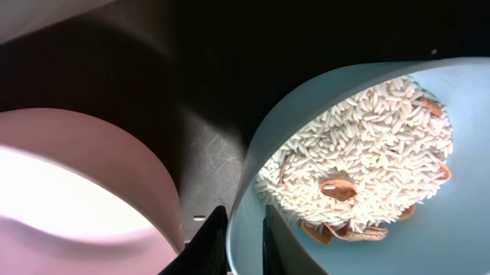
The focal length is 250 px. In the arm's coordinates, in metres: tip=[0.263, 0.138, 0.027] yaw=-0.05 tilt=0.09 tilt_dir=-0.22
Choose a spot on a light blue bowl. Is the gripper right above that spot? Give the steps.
Light blue bowl: at (436, 244)
Where the gripper would land: (236, 174)
Error right in the picture ≈ 0.100 m
Error up in the picture ≈ -0.030 m
Picture right, in the arm's axes = (cos(yaw), sin(yaw)) = (cos(-0.05), sin(-0.05)) = (0.999, -0.050)
Picture up, in the arm's axes = (-sin(yaw), cos(yaw)) = (0.050, 0.999)
Move = error right * picture right + error up * picture up = 0.100 * (0.999, -0.050) + (-0.030) * (0.050, 0.999) = (0.098, -0.035) m
New position = tip + move = (0.263, 0.138) + (0.098, -0.035) = (0.361, 0.103) m
Length of the move = sqrt(0.098^2 + (-0.035)^2) = 0.104 m
Lined up (within 0.02 m)? 0.104 >= 0.02, so no
